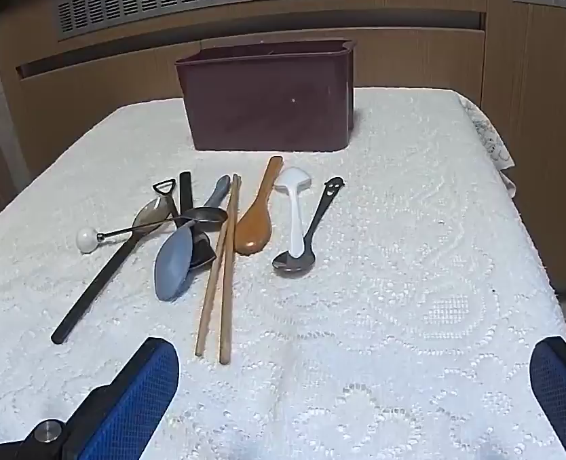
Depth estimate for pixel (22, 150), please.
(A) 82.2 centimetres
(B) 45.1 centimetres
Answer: A
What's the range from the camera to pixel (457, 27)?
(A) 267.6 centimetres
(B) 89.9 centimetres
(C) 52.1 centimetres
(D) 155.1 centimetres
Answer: C
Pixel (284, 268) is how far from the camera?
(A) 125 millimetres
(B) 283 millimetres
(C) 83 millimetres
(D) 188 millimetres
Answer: B
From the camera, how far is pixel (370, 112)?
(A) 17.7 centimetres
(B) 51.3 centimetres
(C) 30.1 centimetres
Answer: B
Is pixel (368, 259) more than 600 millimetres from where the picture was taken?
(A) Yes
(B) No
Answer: B
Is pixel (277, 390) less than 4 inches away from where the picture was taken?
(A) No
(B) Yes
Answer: A
